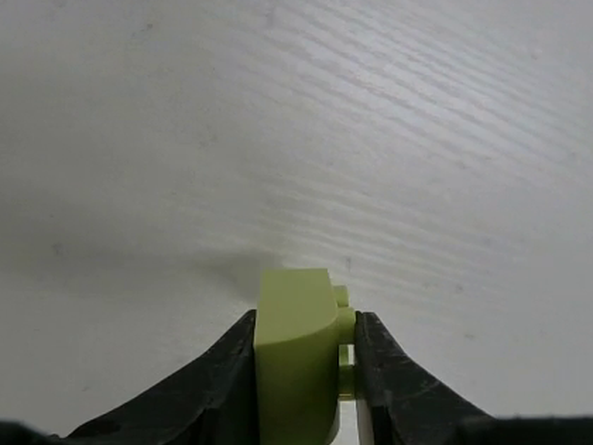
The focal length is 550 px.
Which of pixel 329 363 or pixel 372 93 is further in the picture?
pixel 372 93

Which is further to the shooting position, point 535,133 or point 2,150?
point 535,133

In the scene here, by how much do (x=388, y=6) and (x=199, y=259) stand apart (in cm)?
9.6

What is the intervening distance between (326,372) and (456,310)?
0.093m

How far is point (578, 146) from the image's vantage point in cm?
19.2

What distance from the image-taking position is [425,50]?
174mm

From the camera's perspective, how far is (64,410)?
17.6cm

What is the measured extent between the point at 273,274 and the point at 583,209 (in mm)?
125

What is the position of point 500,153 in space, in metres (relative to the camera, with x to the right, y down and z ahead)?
(0.070, -0.024, 0.187)

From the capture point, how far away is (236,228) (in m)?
0.175

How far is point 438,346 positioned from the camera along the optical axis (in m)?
0.198

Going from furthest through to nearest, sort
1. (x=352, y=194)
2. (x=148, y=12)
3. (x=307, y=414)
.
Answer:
(x=352, y=194) > (x=148, y=12) > (x=307, y=414)

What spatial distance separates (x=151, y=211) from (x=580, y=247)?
155 millimetres

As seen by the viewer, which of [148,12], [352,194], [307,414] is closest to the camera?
[307,414]

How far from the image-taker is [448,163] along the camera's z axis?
184 mm

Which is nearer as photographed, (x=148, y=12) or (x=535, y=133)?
(x=148, y=12)

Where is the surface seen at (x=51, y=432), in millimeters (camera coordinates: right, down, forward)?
(-78, 67, 177)

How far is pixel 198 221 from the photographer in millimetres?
172

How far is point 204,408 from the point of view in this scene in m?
0.081

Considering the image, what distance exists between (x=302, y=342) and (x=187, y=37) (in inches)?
3.71

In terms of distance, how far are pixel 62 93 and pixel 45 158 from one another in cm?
1.9

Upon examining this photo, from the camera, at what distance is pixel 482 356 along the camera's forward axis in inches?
7.99

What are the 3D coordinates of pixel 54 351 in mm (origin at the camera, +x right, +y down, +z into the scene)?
(-74, 40, 171)
